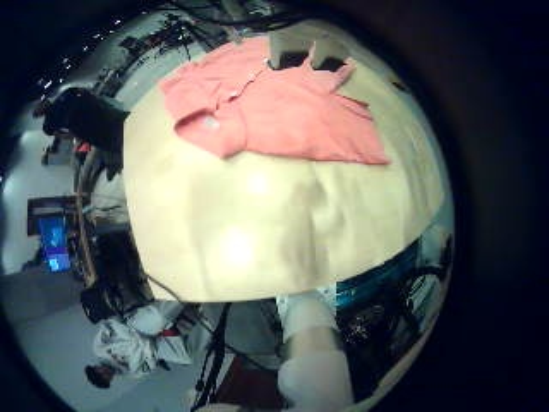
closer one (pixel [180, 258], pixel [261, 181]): pixel [261, 181]
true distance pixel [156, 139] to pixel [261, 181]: 32 cm
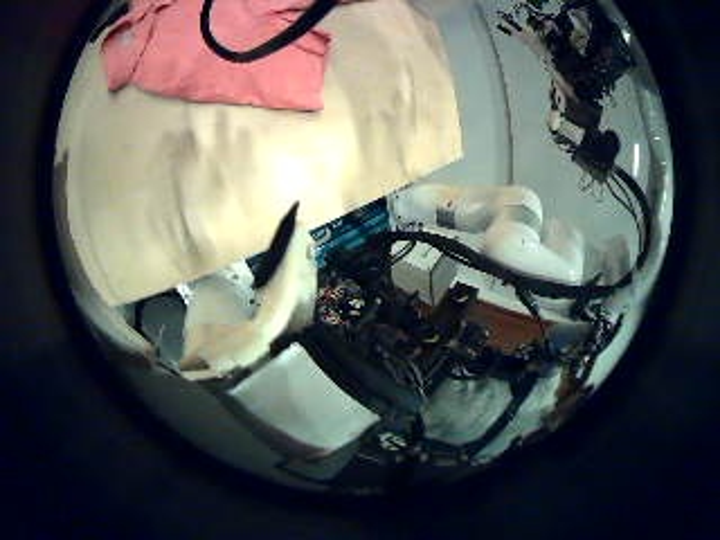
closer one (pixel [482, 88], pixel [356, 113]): pixel [356, 113]
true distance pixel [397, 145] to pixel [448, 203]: 16 cm
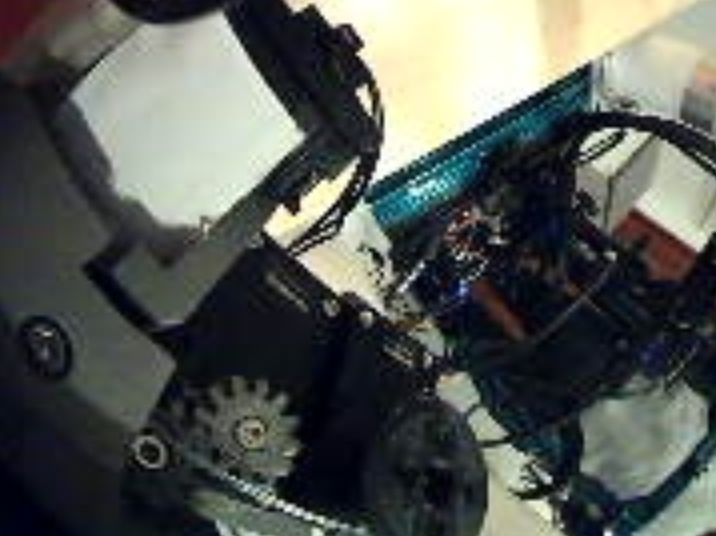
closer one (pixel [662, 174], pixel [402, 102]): pixel [402, 102]
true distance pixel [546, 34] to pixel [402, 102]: 14 cm
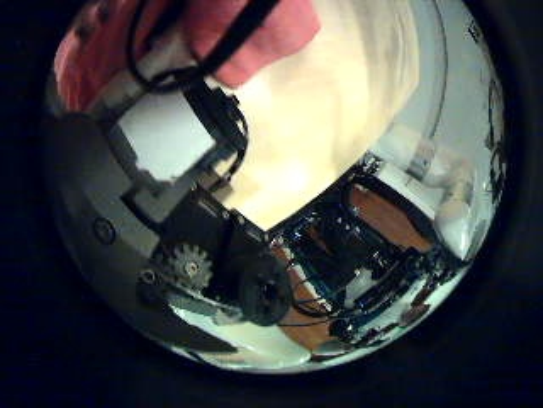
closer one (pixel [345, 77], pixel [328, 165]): pixel [345, 77]
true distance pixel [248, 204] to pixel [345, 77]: 15 cm
